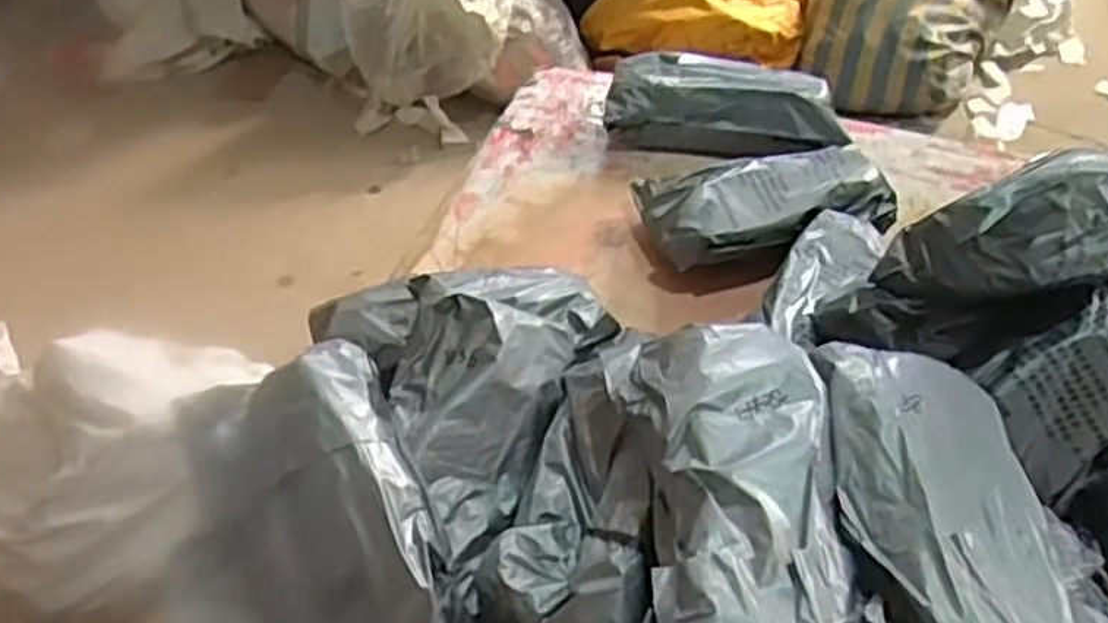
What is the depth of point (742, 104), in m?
1.137
